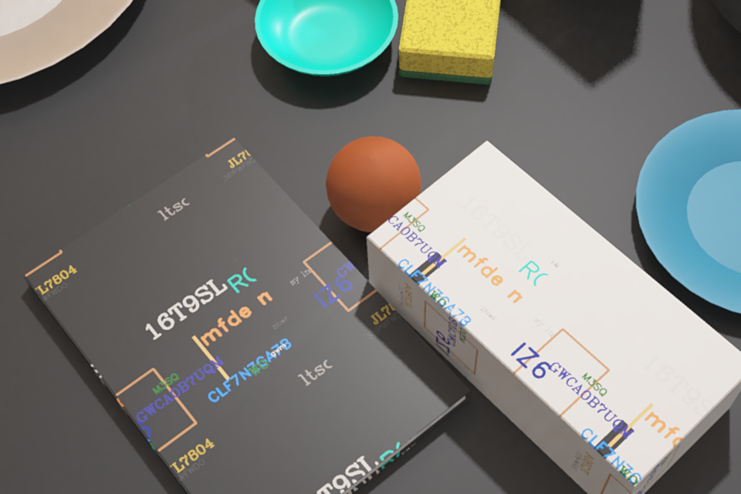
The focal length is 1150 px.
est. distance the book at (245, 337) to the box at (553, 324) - 175 millimeters.
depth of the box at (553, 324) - 603 millimeters.
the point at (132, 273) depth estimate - 676 millimeters.
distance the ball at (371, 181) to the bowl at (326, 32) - 163 millimeters.
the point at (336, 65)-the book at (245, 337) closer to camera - The book at (245, 337).
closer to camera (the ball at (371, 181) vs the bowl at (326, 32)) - The ball.
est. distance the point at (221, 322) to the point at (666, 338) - 246 millimeters.
